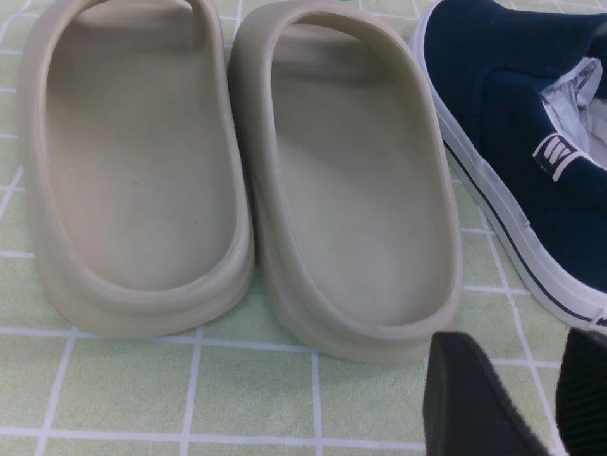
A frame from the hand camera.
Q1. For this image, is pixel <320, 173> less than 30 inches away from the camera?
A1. yes

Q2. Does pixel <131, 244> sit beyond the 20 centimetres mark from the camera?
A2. yes

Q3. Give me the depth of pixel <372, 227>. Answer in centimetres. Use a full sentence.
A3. Looking through the camera, pixel <372, 227> is about 27 centimetres away.

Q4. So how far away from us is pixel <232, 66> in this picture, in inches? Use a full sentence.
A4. The camera sees pixel <232, 66> at a depth of 11 inches.

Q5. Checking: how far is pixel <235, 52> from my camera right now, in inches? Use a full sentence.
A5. In camera coordinates, pixel <235, 52> has a depth of 12 inches.

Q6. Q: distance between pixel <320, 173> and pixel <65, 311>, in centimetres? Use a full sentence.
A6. The real-world distance between pixel <320, 173> and pixel <65, 311> is approximately 14 centimetres.

